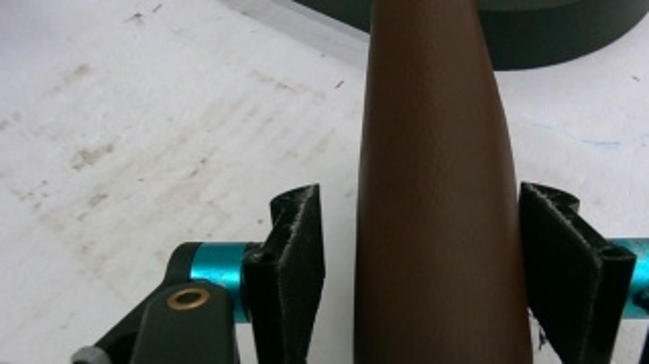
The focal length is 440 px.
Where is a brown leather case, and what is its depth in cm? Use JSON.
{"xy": [442, 338], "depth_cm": 7.5}
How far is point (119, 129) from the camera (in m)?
0.223
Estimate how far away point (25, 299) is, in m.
0.178
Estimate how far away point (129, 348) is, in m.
0.075
